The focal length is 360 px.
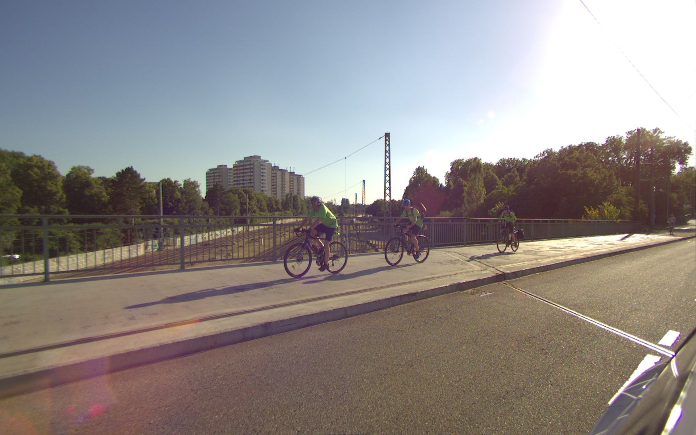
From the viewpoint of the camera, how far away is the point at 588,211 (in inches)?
1552

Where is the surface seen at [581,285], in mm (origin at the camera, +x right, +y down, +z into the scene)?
(5252, 1520, 7945)

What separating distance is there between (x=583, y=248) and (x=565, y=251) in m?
1.76

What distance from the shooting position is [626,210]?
122 feet

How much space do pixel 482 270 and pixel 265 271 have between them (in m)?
5.08

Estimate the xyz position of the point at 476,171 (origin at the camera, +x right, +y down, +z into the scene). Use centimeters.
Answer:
(2515, -757, 6775)

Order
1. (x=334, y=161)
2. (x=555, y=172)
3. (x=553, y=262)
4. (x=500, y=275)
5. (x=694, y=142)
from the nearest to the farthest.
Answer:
1. (x=500, y=275)
2. (x=553, y=262)
3. (x=334, y=161)
4. (x=555, y=172)
5. (x=694, y=142)

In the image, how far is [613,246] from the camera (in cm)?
1614

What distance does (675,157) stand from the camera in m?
67.2

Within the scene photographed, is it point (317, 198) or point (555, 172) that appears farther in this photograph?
point (555, 172)

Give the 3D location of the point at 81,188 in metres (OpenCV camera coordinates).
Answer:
(-52.81, -4.77, 72.52)

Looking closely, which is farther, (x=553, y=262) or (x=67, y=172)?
(x=67, y=172)

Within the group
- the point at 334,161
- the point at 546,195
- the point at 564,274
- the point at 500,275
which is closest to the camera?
the point at 500,275

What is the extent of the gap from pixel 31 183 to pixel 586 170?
3351 inches

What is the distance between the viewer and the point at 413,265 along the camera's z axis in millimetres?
9289

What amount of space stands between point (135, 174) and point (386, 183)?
6652cm

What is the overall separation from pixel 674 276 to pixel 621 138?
78097mm

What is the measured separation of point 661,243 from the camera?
21.0 m

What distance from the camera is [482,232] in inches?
666

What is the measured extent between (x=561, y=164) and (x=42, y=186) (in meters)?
83.7

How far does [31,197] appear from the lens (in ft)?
205

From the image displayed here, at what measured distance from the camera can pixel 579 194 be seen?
42691 mm

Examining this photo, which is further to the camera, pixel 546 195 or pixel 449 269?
pixel 546 195
